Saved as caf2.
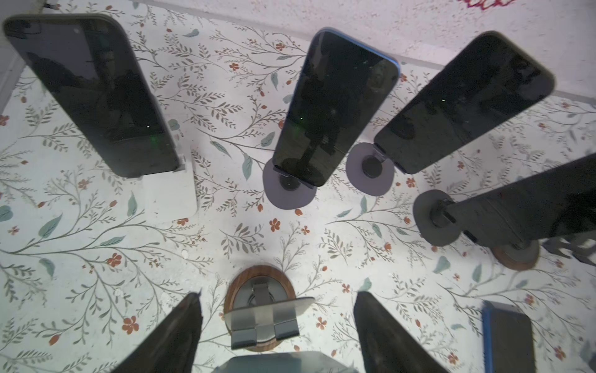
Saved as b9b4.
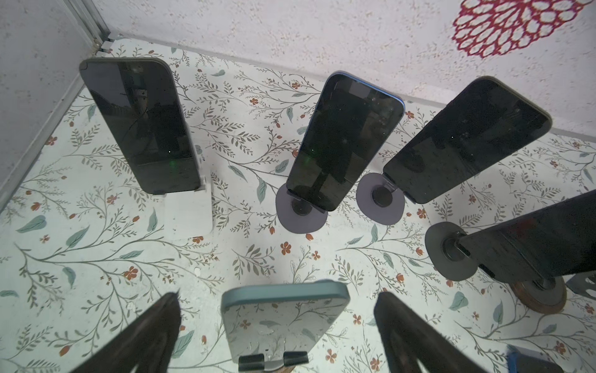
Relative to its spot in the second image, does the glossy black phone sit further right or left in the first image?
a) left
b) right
b
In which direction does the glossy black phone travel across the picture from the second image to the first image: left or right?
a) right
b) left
a
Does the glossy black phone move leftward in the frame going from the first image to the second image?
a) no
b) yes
b
